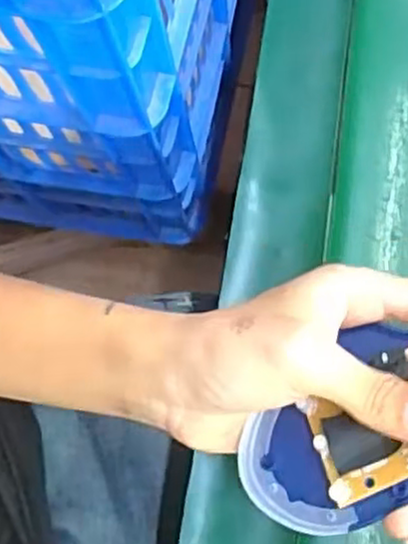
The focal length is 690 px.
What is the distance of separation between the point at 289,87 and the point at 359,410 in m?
0.195

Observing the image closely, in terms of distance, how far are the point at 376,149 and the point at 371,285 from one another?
0.344ft

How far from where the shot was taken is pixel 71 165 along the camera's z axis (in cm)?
51.6

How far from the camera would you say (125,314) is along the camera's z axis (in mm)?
310

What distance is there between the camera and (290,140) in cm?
37.2

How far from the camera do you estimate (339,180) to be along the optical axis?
363 mm

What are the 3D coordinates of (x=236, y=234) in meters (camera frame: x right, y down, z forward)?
(0.018, -0.021, 0.360)

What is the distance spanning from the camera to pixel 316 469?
285mm

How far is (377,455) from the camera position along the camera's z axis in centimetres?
27.3

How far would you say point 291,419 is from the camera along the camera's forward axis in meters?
0.293

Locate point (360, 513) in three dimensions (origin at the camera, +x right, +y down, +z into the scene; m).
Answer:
(0.060, 0.090, 0.272)

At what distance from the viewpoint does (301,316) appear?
276 mm

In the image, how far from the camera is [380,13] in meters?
0.385

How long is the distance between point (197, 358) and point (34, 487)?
0.515ft

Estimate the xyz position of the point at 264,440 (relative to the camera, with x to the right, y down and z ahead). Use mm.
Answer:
(26, 67, 294)

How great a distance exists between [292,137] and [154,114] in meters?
0.083

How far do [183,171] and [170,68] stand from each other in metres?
0.125

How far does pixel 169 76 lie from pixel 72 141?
3.49 inches
